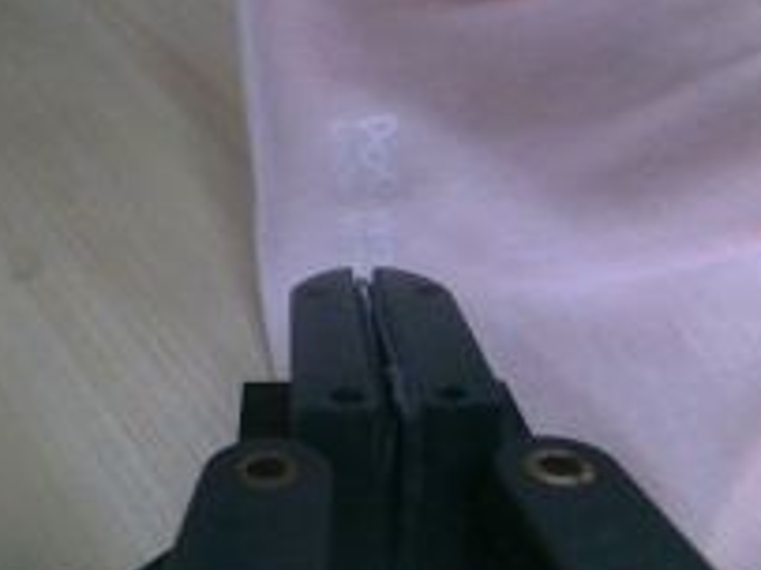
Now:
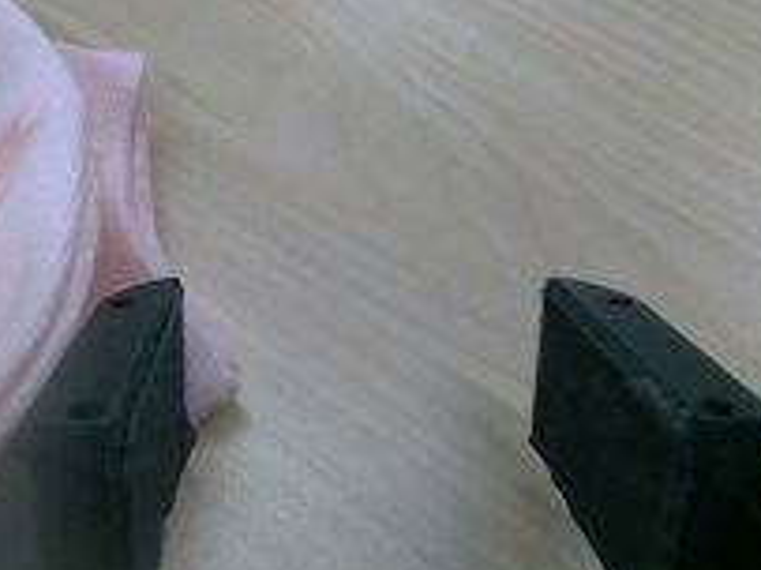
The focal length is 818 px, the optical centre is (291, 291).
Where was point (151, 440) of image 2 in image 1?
on the gripper
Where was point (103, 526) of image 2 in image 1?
on the gripper
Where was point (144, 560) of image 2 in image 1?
on the gripper
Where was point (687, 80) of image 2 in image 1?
out of view
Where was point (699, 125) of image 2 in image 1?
out of view
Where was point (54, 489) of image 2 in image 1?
on the gripper
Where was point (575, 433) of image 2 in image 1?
on the gripper
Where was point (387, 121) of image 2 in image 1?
out of view
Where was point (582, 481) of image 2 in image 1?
on the gripper
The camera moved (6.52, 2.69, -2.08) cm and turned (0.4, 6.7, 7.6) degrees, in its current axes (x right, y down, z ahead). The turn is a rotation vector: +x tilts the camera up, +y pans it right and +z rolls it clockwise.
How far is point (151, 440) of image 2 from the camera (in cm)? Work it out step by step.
Same point in image 1: it moves with the camera, so can't triangulate
Estimated depth ~ 7.8 cm
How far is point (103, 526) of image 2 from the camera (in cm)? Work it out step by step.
Same point in image 1: it moves with the camera, so can't triangulate
Estimated depth ~ 6.8 cm
